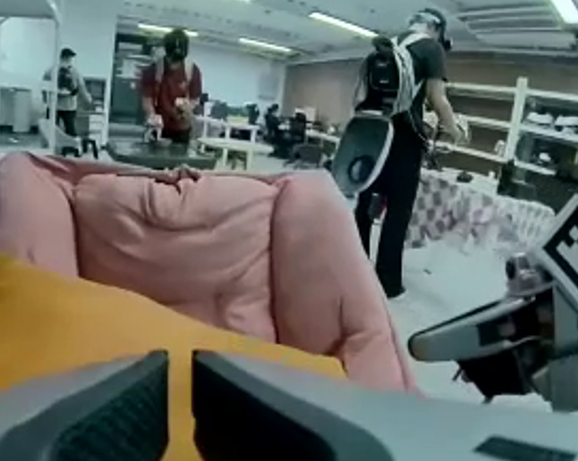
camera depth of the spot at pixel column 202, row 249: 52.5 cm
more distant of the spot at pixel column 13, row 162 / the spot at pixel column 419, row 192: the spot at pixel column 419, row 192
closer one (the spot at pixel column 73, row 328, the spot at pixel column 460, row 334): the spot at pixel column 73, row 328
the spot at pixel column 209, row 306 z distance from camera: 55.9 cm
